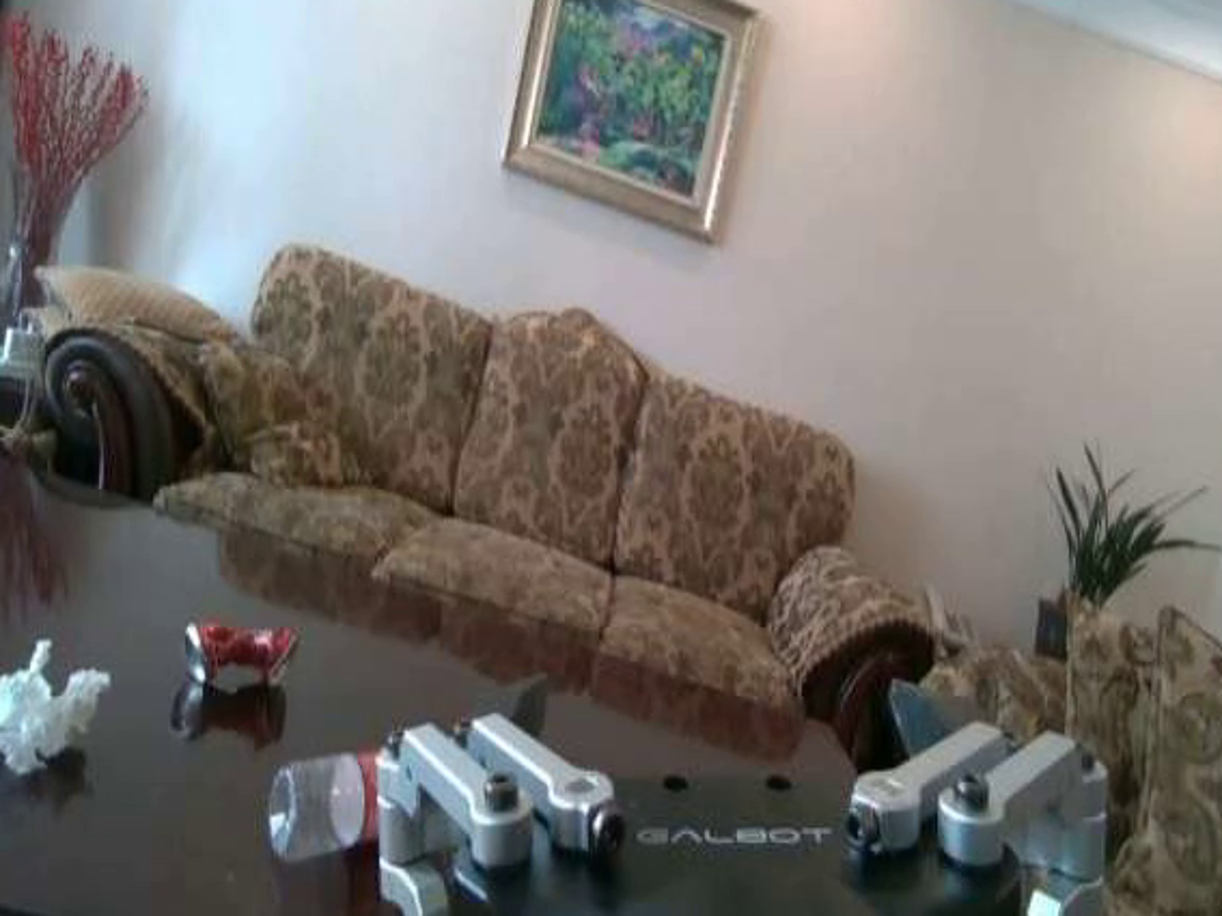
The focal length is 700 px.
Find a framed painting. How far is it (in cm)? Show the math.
Position in the image: (636, 57)
Edges: (524, 67), (740, 109)
Apparent size = √((740 − 524)² + (109 − 67)²) = 220 px
Actual size ≈ 79.3 cm
Distance = focal length × actual size / apparent size = 700 × 79.3 / 220 = 252.3 cm
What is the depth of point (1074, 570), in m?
2.50
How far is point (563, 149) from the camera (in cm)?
256.7
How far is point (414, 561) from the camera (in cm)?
172.3
